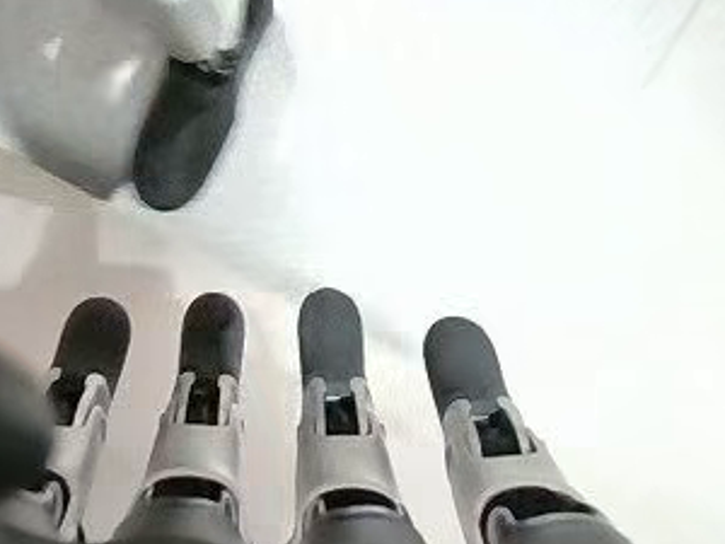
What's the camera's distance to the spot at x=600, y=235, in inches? 21.8
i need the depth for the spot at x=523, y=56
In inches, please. 21.0
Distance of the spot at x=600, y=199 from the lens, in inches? 21.7
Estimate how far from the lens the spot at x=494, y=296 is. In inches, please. 21.7
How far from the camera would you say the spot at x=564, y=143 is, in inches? 21.5
